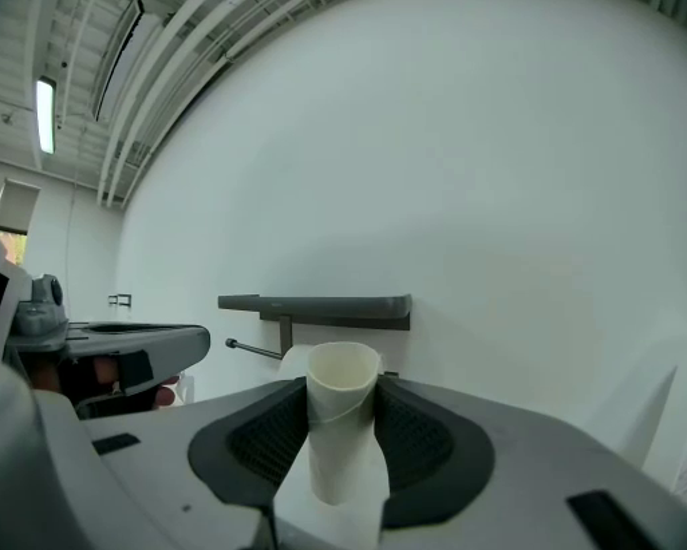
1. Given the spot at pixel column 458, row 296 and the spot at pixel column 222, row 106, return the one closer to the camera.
the spot at pixel column 458, row 296
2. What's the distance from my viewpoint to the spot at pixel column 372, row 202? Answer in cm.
32.9 centimetres
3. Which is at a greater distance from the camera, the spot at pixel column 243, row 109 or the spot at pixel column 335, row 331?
the spot at pixel column 243, row 109
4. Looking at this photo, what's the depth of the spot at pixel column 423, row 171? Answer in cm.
29.6 centimetres
